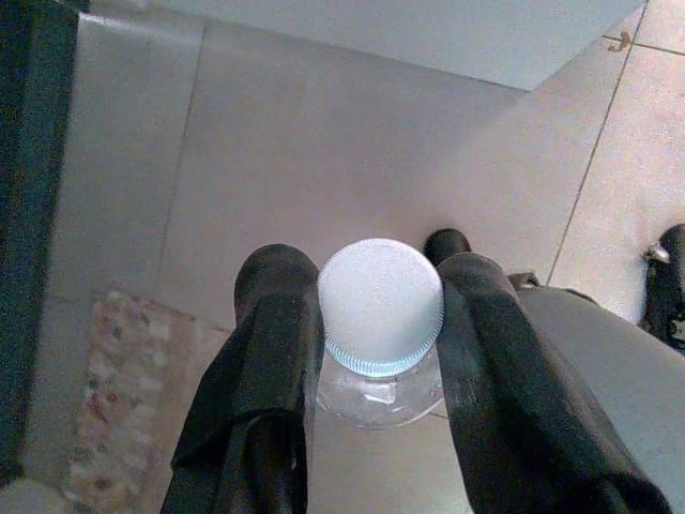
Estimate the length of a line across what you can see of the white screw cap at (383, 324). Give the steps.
True size ≈ 2.9 cm
Edge pixels: (374, 240), (389, 376)
Size in pixels = sqrt((389 - 374)^2 + (376 - 240)^2) = 137 px
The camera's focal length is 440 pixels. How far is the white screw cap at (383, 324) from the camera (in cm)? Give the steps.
Depth = focal length * true size / size in pixels = 440 * 2.9 / 137 = 9.3 cm
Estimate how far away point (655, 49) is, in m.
0.57
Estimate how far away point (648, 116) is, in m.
0.57
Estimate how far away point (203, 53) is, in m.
0.62
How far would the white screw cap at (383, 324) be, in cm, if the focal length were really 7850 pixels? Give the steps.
Depth = focal length * true size / size in pixels = 7850 * 2.9 / 137 = 166.2 cm
